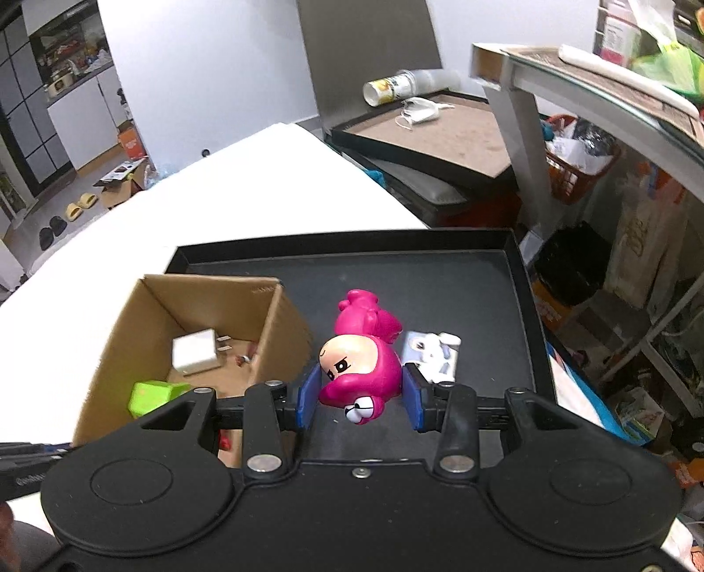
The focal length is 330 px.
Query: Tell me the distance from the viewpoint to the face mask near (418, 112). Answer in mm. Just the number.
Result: 638
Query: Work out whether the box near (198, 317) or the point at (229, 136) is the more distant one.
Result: point at (229, 136)
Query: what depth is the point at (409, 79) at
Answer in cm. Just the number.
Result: 66.9
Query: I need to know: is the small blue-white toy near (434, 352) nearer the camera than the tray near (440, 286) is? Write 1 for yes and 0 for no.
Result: 1
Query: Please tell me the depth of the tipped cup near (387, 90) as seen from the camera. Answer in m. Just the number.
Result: 0.657
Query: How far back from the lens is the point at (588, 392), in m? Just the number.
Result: 0.256
